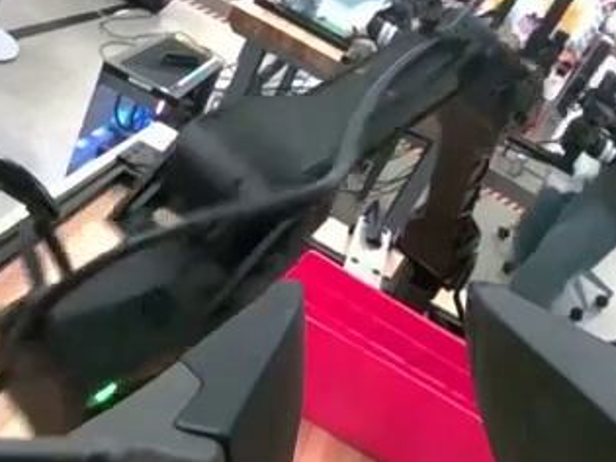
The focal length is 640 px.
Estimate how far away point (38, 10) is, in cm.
327.2
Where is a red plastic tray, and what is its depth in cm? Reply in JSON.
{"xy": [392, 396], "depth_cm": 52.3}
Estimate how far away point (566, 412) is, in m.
0.070
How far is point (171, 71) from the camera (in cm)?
197.8
